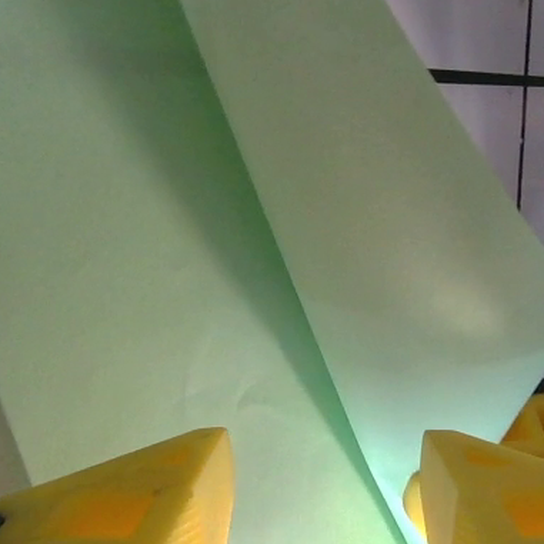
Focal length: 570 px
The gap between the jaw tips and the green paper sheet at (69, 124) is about 2.7 inches.
